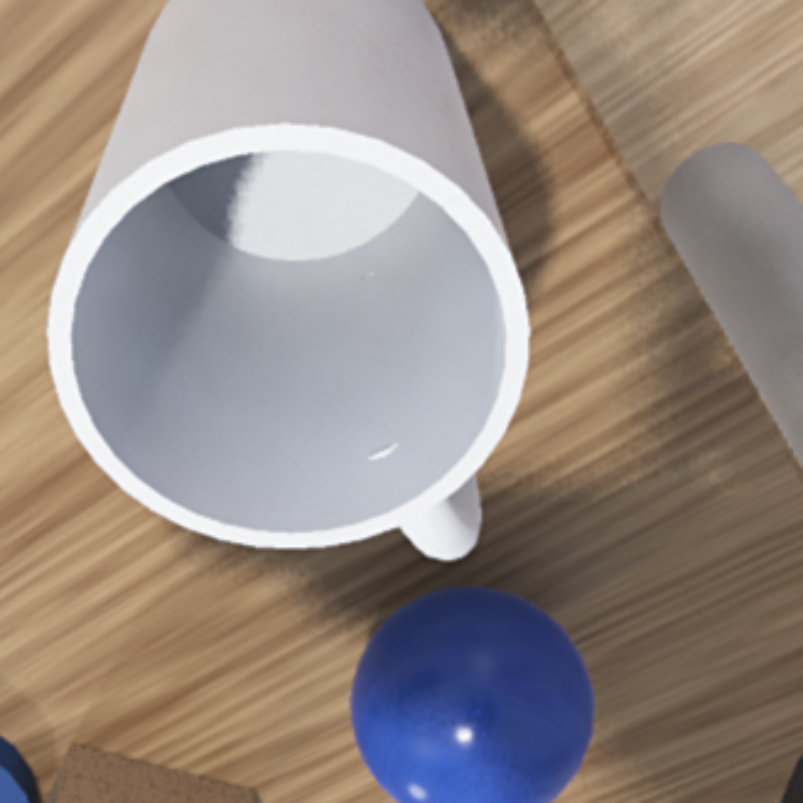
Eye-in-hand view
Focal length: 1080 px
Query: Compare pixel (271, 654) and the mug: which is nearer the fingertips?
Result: mug
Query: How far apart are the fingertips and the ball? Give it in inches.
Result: 6.0
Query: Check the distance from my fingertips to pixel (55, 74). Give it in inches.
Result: 6.7
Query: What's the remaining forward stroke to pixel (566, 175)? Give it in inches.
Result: 6.2
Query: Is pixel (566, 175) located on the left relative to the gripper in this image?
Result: no
